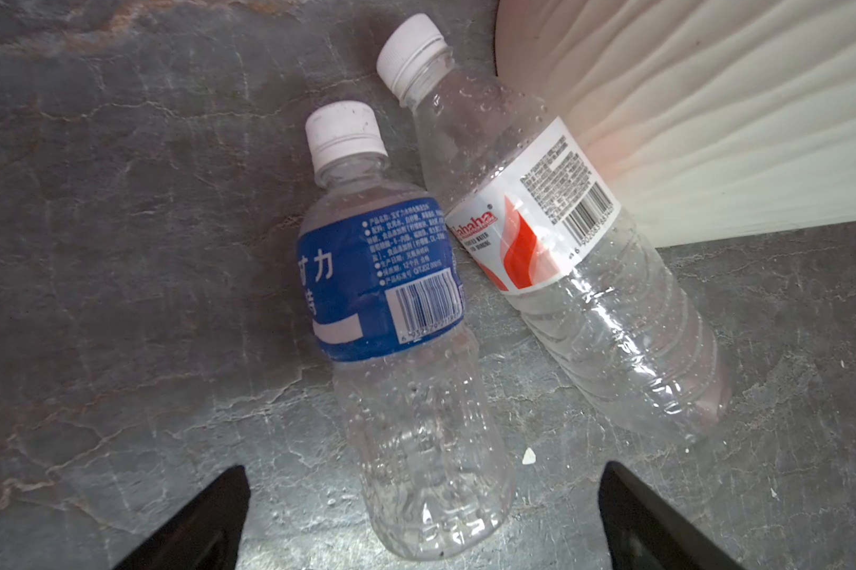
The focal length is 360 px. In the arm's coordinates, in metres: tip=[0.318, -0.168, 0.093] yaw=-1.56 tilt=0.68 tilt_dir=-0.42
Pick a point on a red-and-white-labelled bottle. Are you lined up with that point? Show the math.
Red-and-white-labelled bottle: at (552, 230)
Where the gripper would land if it went straight down: (391, 451)
Gap right in the image ≈ 0.066 m
Gap up in the image ≈ 0.077 m
Image right, in the arm's axes = (cos(yaw), sin(yaw)) = (cos(-1.56), sin(-1.56)) = (0.011, -1.000)
Image up, in the arm's axes = (-sin(yaw), cos(yaw)) = (1.000, 0.011)
Move = gap right * image right + gap up * image up = 0.066 * (0.011, -1.000) + 0.077 * (1.000, 0.011) = (0.078, -0.065) m
Target = tip + move = (0.318, -0.168) + (0.078, -0.065) = (0.396, -0.233) m
Length of the move = sqrt(0.078^2 + (-0.065)^2) = 0.102 m
Lined up (within 0.02 m)? 0.102 >= 0.02, so no
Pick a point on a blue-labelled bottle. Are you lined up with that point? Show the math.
Blue-labelled bottle: at (402, 318)
Where the gripper would land if it went straight down: (391, 451)
Gap right in the image ≈ 0.001 m
Gap up in the image ≈ 0.042 m
Image right, in the arm's axes = (cos(yaw), sin(yaw)) = (cos(-1.56), sin(-1.56)) = (0.011, -1.000)
Image up, in the arm's axes = (-sin(yaw), cos(yaw)) = (1.000, 0.011)
Move = gap right * image right + gap up * image up = 0.001 * (0.011, -1.000) + 0.042 * (1.000, 0.011) = (0.042, -0.001) m
Target = tip + move = (0.318, -0.168) + (0.042, -0.001) = (0.360, -0.169) m
Length of the move = sqrt(0.042^2 + (-0.001)^2) = 0.042 m
Lined up (within 0.02 m)? 0.042 >= 0.02, so no
